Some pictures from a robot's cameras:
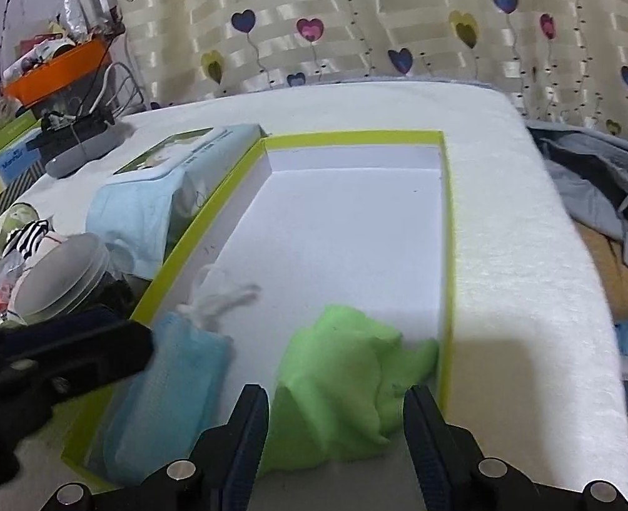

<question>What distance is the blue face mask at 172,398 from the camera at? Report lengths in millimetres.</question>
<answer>approx. 155 mm</answer>
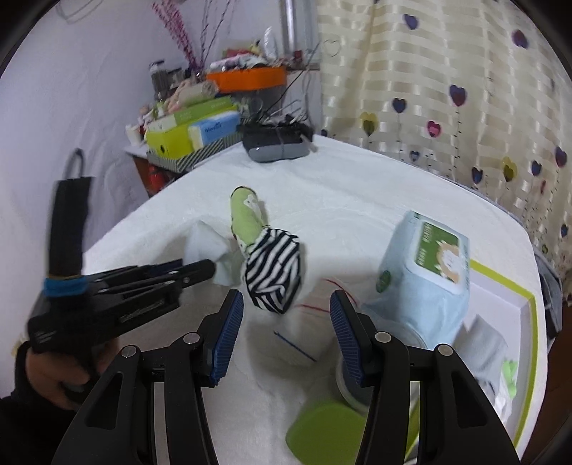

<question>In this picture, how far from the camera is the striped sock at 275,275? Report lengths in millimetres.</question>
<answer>approx. 208 mm</answer>
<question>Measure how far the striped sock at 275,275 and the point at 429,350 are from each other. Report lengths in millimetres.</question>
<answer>approx. 157 mm</answer>
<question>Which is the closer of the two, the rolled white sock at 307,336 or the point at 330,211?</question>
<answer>the rolled white sock at 307,336</answer>
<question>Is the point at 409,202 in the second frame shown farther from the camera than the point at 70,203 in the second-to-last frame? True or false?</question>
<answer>false</answer>
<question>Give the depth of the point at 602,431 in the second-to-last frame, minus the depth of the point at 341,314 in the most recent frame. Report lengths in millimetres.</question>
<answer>21 mm</answer>
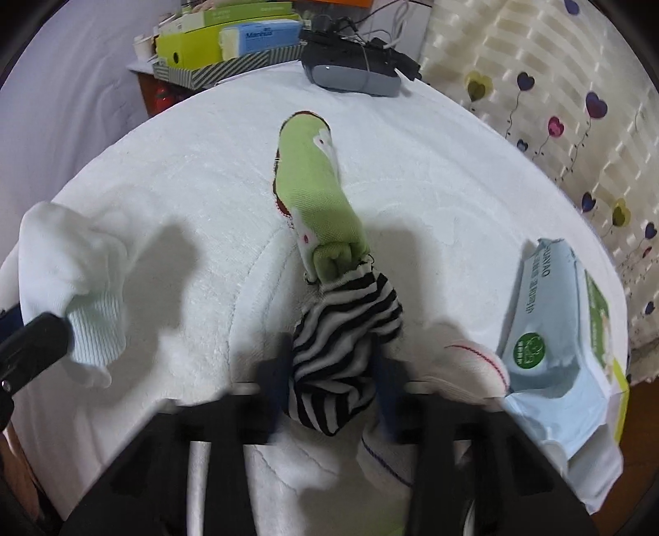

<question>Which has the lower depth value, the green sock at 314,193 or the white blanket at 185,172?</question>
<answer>the green sock</answer>
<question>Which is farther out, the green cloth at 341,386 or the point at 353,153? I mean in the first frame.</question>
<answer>the point at 353,153</answer>
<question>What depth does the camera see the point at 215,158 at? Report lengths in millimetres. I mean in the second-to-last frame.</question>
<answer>approx. 490 mm</answer>
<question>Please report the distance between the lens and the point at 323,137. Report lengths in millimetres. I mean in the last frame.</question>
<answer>approx. 139 mm</answer>
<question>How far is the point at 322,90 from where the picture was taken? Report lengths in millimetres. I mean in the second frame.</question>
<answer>approx. 503 mm</answer>
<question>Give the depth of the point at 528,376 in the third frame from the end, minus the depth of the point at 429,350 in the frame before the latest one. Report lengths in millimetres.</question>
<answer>82 mm</answer>
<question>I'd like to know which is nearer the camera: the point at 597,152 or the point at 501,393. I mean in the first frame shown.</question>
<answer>the point at 501,393</answer>
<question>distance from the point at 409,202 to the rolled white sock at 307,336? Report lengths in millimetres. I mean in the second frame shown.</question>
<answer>approx. 297 mm</answer>
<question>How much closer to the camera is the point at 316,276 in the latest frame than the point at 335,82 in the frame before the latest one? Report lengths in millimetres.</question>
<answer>357 mm</answer>
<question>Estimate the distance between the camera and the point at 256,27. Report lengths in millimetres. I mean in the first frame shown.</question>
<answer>approx. 626 mm</answer>
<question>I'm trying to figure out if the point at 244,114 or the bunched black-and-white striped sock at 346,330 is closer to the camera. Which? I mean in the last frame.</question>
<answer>the bunched black-and-white striped sock at 346,330</answer>
